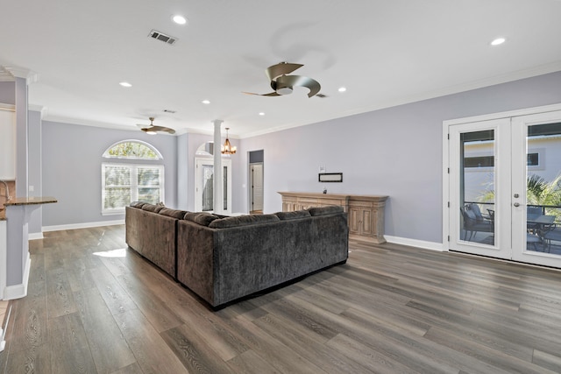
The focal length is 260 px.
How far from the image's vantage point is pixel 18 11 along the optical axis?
2.50 meters

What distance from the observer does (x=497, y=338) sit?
2.13 metres

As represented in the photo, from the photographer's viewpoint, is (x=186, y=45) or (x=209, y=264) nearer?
(x=209, y=264)

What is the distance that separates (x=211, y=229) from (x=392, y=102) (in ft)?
15.0

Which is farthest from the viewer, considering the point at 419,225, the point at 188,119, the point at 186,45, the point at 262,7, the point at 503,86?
the point at 188,119

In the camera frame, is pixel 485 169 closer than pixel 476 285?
No

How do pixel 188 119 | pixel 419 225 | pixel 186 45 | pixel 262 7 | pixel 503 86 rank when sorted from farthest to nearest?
pixel 188 119 → pixel 419 225 → pixel 503 86 → pixel 186 45 → pixel 262 7

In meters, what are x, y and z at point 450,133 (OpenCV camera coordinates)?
(3.03, -0.96, 4.64)

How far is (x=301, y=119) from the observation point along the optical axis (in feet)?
22.9

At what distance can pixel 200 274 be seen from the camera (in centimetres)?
276

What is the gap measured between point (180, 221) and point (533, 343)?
11.7ft

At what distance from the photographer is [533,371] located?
69.3 inches

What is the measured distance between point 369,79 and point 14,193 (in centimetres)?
593

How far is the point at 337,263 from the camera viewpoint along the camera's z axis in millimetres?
3961

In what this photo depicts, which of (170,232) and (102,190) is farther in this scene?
(102,190)

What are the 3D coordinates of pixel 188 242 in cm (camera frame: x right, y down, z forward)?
(-107, 64, 300)

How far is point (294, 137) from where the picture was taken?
295 inches

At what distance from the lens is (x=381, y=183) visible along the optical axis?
5.59m

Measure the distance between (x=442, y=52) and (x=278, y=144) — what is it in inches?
203

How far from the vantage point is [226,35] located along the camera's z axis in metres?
2.92

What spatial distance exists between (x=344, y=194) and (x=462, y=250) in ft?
8.25

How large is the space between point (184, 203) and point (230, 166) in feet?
6.57

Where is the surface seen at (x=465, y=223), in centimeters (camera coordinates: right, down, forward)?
(325, 65, 455)
